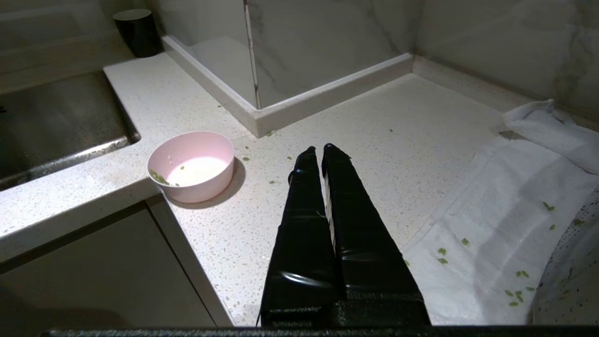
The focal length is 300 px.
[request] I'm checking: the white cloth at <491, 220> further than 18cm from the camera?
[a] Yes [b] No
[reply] a
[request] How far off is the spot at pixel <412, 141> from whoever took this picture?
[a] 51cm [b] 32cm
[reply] a
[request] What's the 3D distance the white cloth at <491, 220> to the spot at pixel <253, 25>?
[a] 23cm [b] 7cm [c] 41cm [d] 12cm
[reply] c
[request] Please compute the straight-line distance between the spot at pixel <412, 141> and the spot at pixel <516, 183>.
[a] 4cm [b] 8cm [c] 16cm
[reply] c
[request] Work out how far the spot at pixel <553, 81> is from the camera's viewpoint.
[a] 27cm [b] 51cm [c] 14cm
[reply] b
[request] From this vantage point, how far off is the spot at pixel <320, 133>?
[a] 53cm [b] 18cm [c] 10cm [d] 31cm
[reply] a
